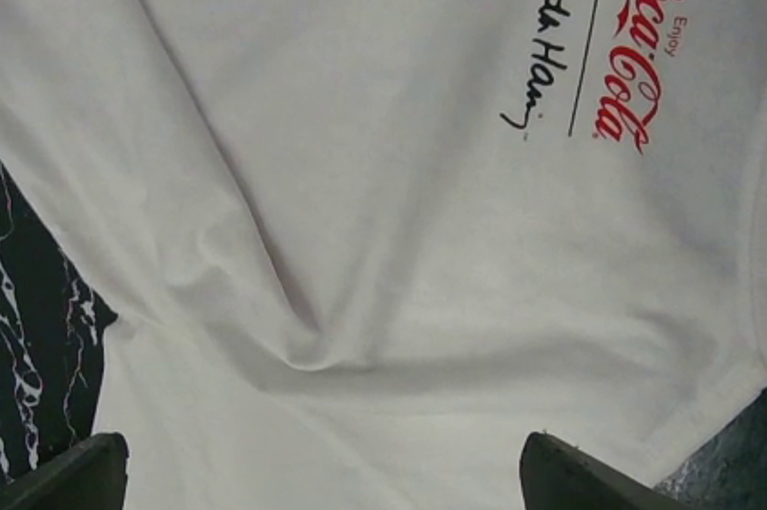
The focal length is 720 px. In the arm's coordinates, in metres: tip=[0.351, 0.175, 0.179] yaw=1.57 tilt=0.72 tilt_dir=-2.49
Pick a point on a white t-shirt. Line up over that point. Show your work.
White t-shirt: pixel (421, 188)
Going straight down, the gripper lands at: (521, 288)
Offset right in the image ~ -0.043 m
Offset up in the image ~ 0.038 m
Image right, in the arm's axes = (cos(yaw), sin(yaw)) = (cos(1.57), sin(1.57)) = (0.001, 1.000)
Image up, in the arm's axes = (-sin(yaw), cos(yaw)) = (-1.000, 0.001)
Move = offset right * image right + offset up * image up = -0.043 * (0.001, 1.000) + 0.038 * (-1.000, 0.001) = (-0.038, -0.043) m
New position = tip + move = (0.351, 0.175) + (-0.038, -0.043) = (0.313, 0.132) m
Length of the move = sqrt((-0.038)**2 + (-0.043)**2) = 0.057 m
Lined up before moving (within 0.02 m)? 0.057 >= 0.02, so no
